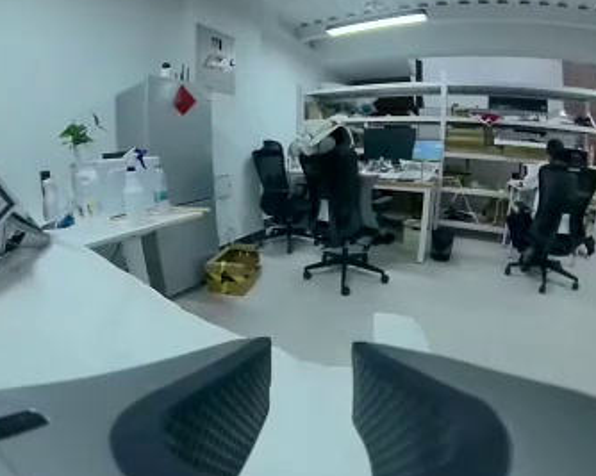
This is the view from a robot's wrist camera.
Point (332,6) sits 2.54 metres from the camera.
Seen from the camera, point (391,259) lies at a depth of 2.40 metres.
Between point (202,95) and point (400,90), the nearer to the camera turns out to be point (202,95).
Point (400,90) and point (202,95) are 2.41 metres apart.
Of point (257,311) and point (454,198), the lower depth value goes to point (257,311).
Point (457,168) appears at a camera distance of 2.95 metres.
